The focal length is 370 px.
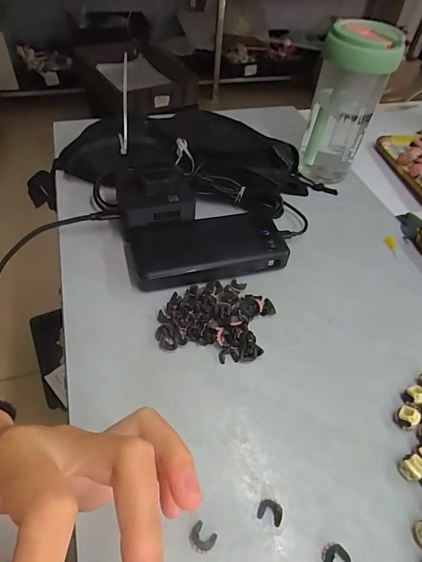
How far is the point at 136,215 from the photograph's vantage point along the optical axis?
37.6 cm

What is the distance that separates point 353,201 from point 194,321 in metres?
0.294

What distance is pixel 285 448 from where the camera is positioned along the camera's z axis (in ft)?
0.908

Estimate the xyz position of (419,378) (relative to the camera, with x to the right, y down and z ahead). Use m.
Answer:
(0.177, 0.083, 0.314)

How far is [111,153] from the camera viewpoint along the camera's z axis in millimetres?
447

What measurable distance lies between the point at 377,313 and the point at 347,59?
0.275m

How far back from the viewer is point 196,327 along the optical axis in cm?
33.1

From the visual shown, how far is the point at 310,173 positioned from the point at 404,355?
0.270m

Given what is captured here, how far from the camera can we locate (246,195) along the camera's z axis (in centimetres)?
44.2

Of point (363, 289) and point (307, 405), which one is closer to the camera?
point (307, 405)

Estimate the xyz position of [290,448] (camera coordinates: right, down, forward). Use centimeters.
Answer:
(6.0, 12.6, 27.8)

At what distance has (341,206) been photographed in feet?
1.596

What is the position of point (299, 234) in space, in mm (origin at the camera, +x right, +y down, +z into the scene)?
(100, -53, 417)

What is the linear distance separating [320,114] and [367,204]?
13.0cm

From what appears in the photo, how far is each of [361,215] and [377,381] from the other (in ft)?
0.790

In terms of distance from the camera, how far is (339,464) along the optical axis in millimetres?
272

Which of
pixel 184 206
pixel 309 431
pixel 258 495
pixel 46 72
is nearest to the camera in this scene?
pixel 258 495

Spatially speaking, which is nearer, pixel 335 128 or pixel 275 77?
pixel 335 128

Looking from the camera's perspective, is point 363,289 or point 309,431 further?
point 363,289

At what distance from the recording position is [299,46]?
8.016 feet

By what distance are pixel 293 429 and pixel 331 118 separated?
1.206 feet

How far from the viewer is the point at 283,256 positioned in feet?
1.237

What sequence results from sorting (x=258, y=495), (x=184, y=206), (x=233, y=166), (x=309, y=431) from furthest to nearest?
(x=233, y=166) → (x=184, y=206) → (x=309, y=431) → (x=258, y=495)
